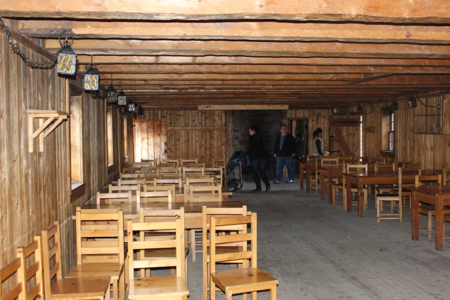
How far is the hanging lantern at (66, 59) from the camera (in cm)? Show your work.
Edges: (68, 44), (65, 74)
Actual size ≈ 26.8 cm
Size in the image = √((68 - 65)² + (74 - 44)²) = 30 px
Focal length ≈ 500 px
Distance from the camera = focal length × actual size / size in the image = 500 × 26.8 / 30 = 446.7 cm
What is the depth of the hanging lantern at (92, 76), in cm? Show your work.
Edges: (91, 62), (91, 90)
Actual size ≈ 29.9 cm
Size in the image = 90 - 62 = 28 px
Distance from the camera = focal length × actual size / size in the image = 500 × 29.9 / 28 = 533.9 cm
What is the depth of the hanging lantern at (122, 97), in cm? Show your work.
Edges: (122, 89), (123, 105)
Actual size ≈ 25.8 cm
Size in the image = √((123 - 122)² + (105 - 89)²) = 16 px
Distance from the camera = focal length × actual size / size in the image = 500 × 25.8 / 16 = 806.2 cm
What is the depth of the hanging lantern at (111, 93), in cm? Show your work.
Edges: (111, 84), (112, 103)
Actual size ≈ 26.9 cm
Size in the image = √((112 - 111)² + (103 - 84)²) = 19 px
Distance from the camera = focal length × actual size / size in the image = 500 × 26.9 / 19 = 707.9 cm
